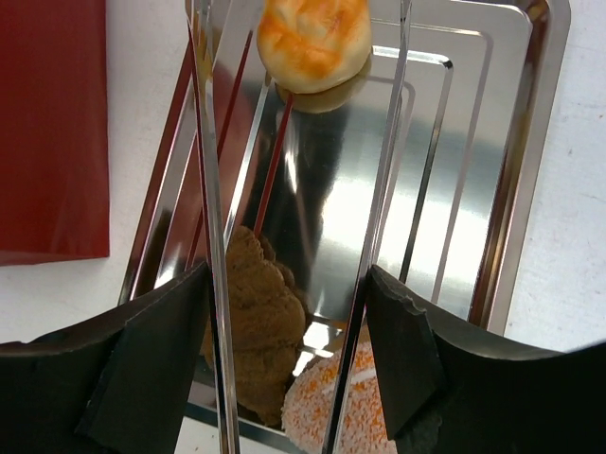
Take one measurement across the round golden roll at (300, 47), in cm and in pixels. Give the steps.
Physical span ≈ 7.6 cm
Edge pixels: (258, 47), (371, 47)
Span in pixels = 371 - 258 = 113 px
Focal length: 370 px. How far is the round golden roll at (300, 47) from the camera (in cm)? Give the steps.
Distance = focal length * physical span / span in pixels = 370 * 7.6 / 113 = 24.9 cm
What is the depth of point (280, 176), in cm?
27.2
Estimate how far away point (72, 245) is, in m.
0.255
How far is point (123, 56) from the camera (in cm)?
30.3
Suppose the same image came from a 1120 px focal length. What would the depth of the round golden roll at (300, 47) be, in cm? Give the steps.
Distance = focal length * physical span / span in pixels = 1120 * 7.6 / 113 = 75.3 cm
